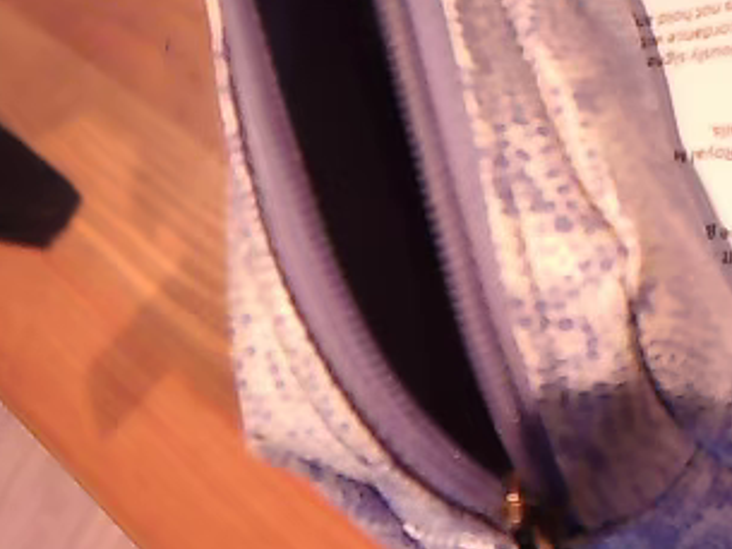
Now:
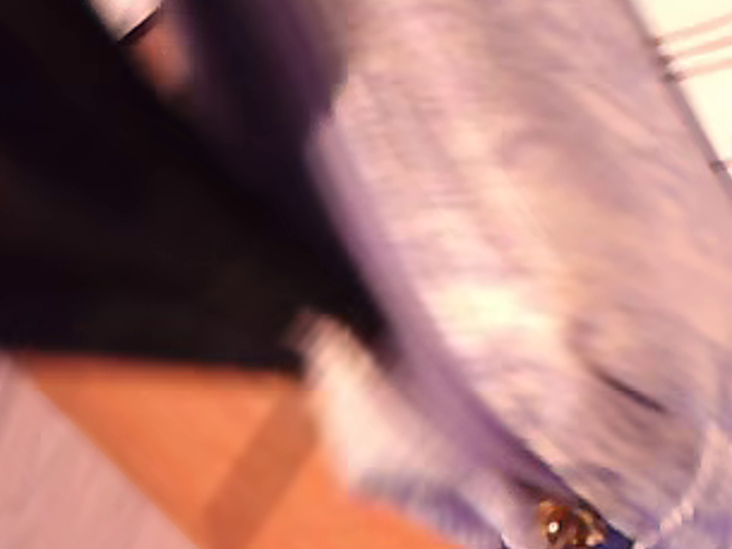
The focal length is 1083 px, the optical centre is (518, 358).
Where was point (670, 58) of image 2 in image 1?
[652, 41]
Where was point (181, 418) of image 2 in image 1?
[58, 358]
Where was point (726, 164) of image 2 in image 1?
[693, 154]
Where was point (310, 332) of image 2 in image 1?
moved
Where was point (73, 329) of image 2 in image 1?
moved
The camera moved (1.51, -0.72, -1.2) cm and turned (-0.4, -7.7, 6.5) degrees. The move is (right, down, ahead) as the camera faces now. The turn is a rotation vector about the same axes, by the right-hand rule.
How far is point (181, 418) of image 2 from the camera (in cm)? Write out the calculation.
Match in image 1: (58, 358)
Lens distortion: small
Without the rotation = (58, 358) rotated by (0.4, 7.7, -6.5) degrees = (224, 392)
Disparity in x = 224 - 181 = 43 px
Pixels from centre = 224 - 518 = -294 px
Depth = (focal length × move right - pixels from centre × move ahead) / disparity = (1083 × 1.51 - (-294) × (-1.2)) / 43 = (1635.33 - 352.8) / 43 = 1282.53 / 43 = 29.8 cm
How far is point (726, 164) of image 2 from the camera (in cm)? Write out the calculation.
Match in image 1: (693, 154)
Lens distortion: small
Without the rotation = (693, 154) rotated by (0.4, 7.7, -6.5) degrees = (821, 112)
Disparity in x = 821 - 726 = 95 px
Pixels from centre = 821 - 518 = 303 px
Depth = (focal length × move right - pixels from centre × move ahead) / disparity = (1083 × 1.51 - 303 × (-1.2)) / 95 = (1635.33 - (-363.6)) / 95 = 1998.93 / 95 = 21.0 cm
